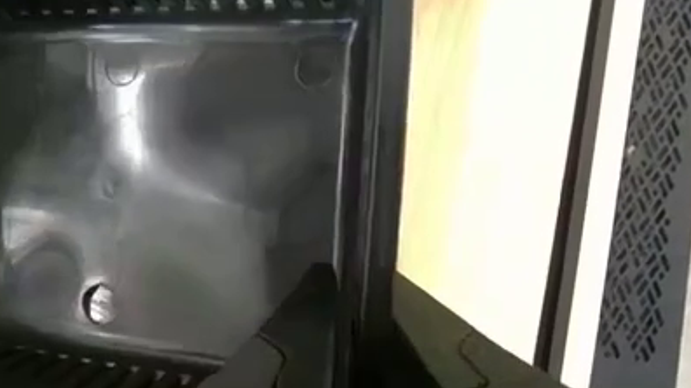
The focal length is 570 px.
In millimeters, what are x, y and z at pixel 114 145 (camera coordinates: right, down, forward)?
(-70, -14, 163)

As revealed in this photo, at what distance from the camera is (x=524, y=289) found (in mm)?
210

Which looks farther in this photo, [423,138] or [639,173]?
[639,173]

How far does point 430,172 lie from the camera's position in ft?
0.667

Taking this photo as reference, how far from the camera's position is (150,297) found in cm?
16.0

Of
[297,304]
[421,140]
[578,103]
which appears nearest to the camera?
[297,304]

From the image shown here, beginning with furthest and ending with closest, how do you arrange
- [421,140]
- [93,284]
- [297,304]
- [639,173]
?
[639,173] → [421,140] → [93,284] → [297,304]

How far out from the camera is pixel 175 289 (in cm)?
15.9

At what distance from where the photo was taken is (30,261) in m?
0.164

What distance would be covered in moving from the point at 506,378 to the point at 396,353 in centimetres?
1.5

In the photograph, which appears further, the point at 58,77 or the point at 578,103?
the point at 578,103

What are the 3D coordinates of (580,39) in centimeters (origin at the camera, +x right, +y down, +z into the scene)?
(8.8, -5.8, 21.9)

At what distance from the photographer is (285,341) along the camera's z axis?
6.9 centimetres

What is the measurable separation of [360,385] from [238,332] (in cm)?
8.4

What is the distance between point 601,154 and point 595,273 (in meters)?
0.051

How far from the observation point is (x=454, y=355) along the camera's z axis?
0.068 metres

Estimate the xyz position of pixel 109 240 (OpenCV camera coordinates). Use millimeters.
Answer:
(-71, 14, 162)

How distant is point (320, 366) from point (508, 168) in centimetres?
16.1

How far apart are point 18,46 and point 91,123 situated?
35 mm

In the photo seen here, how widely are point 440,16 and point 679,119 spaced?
46.6 centimetres

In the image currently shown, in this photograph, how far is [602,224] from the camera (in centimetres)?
25.4

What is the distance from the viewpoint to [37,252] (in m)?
0.164

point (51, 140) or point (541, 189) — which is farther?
point (541, 189)
